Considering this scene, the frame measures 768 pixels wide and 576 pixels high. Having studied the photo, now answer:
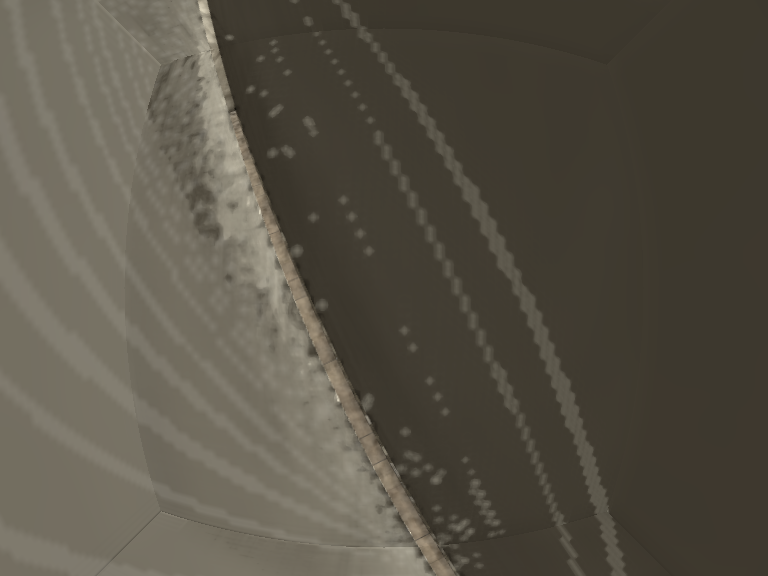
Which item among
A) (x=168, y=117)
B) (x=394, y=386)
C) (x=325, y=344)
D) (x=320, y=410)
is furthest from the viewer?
(x=325, y=344)

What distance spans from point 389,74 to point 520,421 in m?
0.11

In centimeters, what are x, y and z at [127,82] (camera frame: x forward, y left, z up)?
(8.3, 10.0, 8.0)

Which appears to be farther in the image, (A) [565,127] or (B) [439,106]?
(B) [439,106]

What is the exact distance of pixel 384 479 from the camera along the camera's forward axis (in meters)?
1.24

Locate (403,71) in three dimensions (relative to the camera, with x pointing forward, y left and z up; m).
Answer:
(0.071, -0.005, 0.054)

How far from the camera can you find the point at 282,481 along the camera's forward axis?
0.11m

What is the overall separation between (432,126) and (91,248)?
8.0cm

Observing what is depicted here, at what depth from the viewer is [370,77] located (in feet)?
0.29

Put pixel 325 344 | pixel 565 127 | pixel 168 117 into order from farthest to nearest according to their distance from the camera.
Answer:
pixel 325 344 > pixel 168 117 > pixel 565 127

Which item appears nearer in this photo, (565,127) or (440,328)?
(565,127)

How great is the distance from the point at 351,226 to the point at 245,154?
105.99 inches

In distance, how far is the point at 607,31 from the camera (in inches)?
0.98

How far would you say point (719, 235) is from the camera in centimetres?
2.4

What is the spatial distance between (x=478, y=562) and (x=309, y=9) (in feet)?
1.73

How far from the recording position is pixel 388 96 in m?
0.08

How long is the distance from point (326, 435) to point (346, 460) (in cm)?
9.0

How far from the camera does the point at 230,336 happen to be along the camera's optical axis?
0.452 ft

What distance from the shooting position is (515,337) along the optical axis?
7.7 cm

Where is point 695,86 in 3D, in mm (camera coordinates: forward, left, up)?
(19, -33, 22)

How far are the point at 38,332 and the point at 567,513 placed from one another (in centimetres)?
13.5

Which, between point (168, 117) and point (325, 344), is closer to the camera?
point (168, 117)

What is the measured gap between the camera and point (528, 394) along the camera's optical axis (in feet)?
0.26
